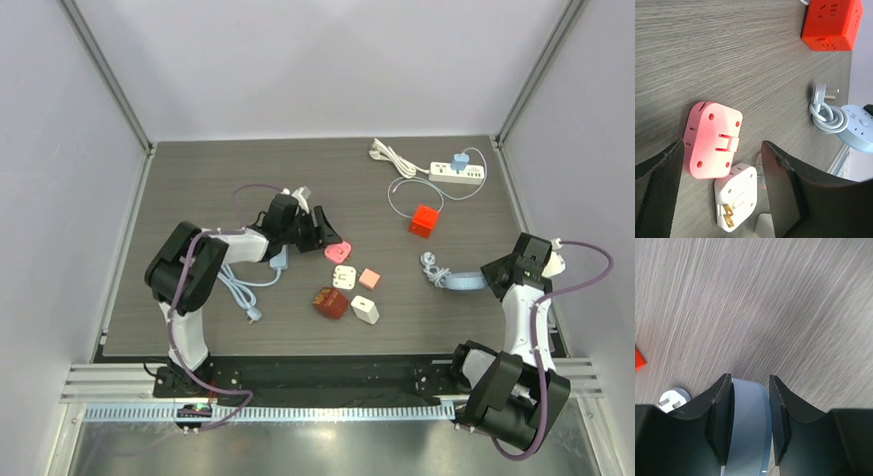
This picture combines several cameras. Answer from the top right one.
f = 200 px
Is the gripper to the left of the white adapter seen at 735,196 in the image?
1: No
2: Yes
2
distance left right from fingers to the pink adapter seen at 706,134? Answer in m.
Left: 0.015 meters.
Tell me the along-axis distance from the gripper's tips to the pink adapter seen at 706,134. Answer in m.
0.012 meters.
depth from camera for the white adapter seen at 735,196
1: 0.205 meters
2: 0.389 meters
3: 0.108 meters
1
